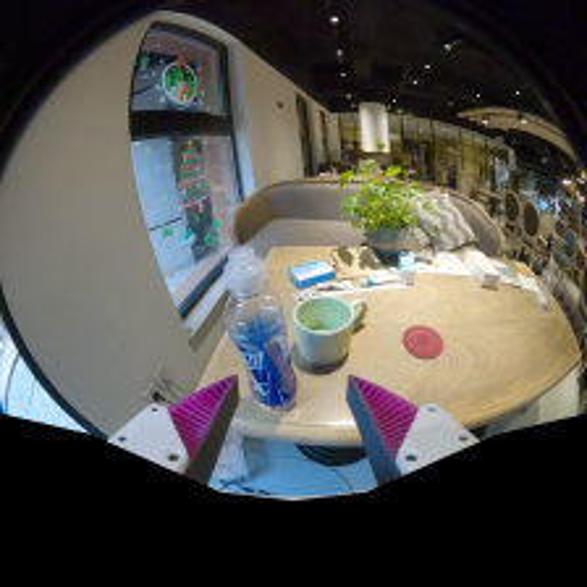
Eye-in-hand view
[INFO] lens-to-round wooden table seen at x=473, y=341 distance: 362 millimeters.
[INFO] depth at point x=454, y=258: 669 millimeters.
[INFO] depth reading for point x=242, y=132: 1527 millimeters.
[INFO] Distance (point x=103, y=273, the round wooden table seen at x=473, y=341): 1021 millimeters.
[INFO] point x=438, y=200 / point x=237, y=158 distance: 1618 millimeters.
